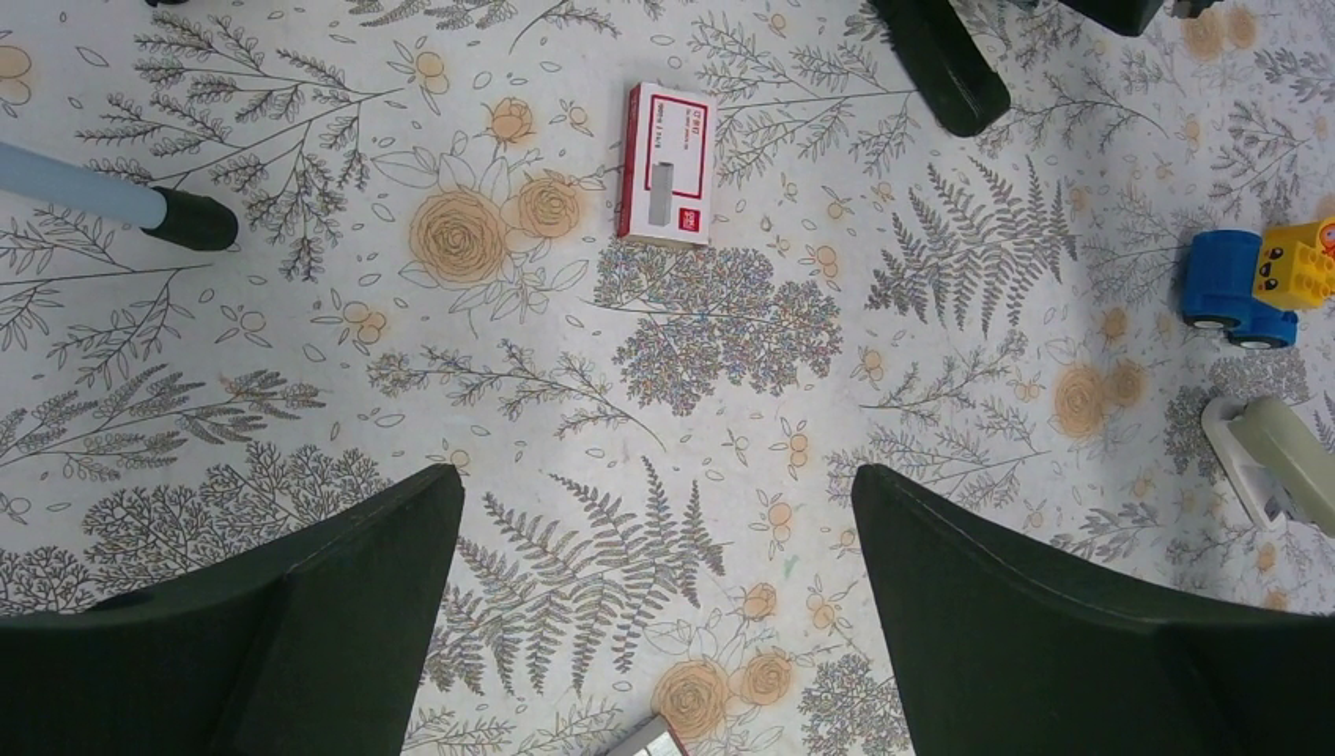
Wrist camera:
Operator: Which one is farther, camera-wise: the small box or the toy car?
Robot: My answer is the toy car.
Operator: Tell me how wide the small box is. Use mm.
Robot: Around 40 millimetres, I'd say.
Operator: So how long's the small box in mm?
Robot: 69 millimetres.
